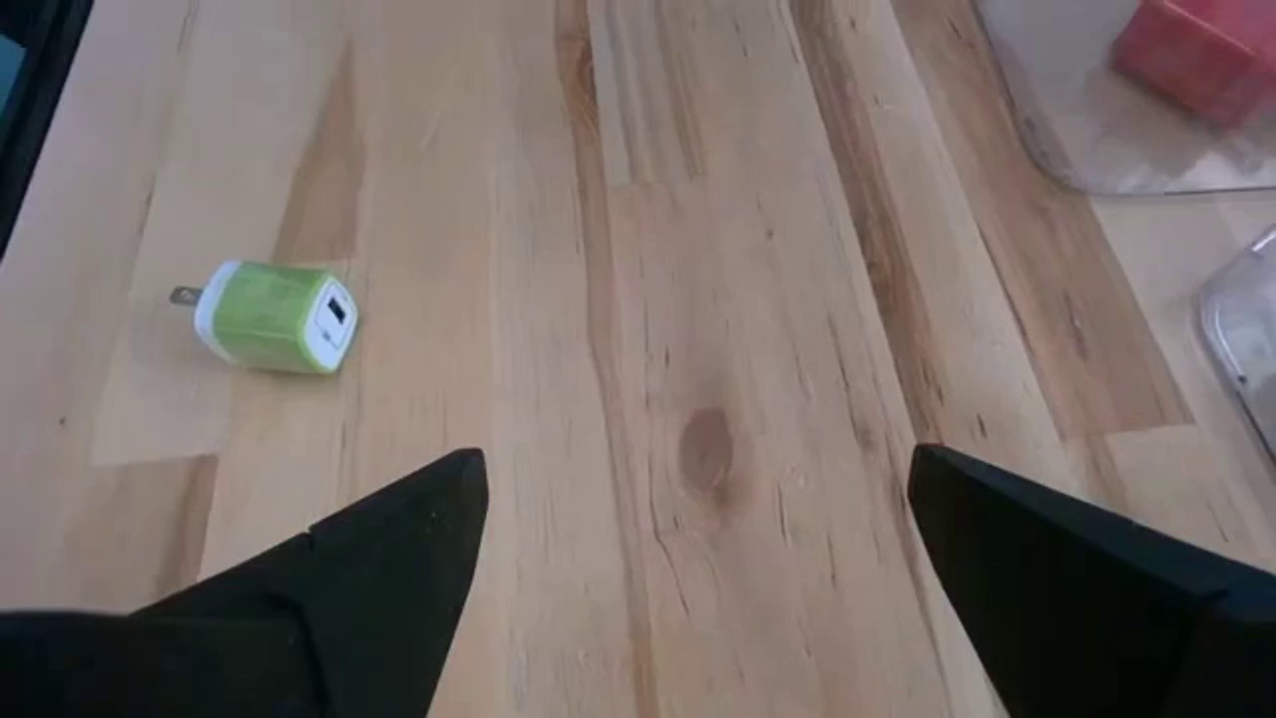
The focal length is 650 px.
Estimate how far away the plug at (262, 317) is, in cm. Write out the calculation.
Real size ≈ 3.3 cm
Edges: (257, 368), (269, 265)
Size in the image = √((269 - 257)² + (368 - 265)²) = 104 px
Distance from the camera = focal length × real size / size in the image = 650 × 3.3 / 104 = 20.6 cm
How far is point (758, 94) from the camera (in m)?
0.261
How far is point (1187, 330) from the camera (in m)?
0.212
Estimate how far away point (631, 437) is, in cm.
20.4
